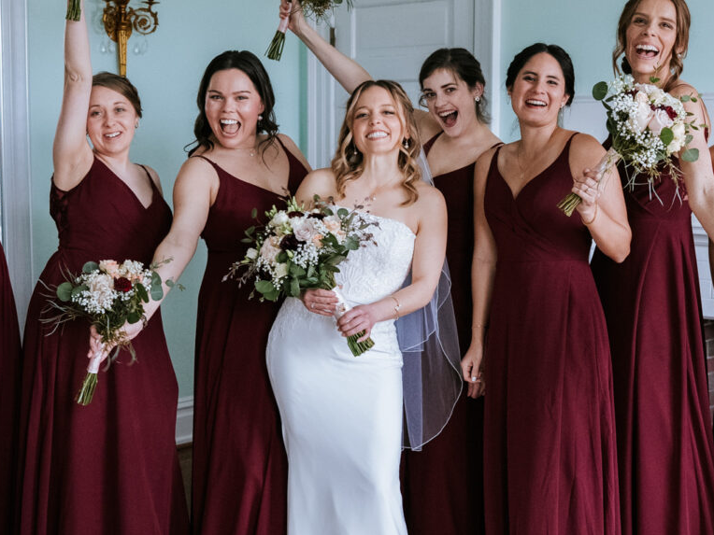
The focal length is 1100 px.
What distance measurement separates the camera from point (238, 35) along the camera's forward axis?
20.7 feet

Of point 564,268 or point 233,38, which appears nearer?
point 564,268

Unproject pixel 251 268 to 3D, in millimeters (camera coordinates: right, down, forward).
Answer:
(-328, 3, 3422)

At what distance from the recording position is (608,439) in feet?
11.4

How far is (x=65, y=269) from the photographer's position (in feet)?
11.8

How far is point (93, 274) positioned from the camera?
3249 mm

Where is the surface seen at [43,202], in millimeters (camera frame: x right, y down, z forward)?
(-1582, -330, 5532)

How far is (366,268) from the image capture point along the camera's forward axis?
3.46 metres

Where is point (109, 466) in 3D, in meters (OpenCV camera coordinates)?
(-0.82, 0.66, 3.64)

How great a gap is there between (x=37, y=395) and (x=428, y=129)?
1723 millimetres

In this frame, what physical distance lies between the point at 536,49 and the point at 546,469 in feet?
4.37

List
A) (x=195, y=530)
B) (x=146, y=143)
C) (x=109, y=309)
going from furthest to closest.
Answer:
(x=146, y=143), (x=195, y=530), (x=109, y=309)

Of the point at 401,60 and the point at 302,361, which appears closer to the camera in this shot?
the point at 302,361

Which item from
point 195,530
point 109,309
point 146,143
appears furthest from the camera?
point 146,143

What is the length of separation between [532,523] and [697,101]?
4.66 feet

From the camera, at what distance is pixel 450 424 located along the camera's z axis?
385 cm

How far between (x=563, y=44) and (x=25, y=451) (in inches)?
128

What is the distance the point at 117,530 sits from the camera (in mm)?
3649

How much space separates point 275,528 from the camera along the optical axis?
3719mm

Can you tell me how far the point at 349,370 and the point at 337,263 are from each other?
421 mm

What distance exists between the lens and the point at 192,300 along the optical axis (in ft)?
20.5

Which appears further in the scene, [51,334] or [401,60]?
[401,60]

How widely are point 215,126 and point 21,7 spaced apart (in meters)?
2.12
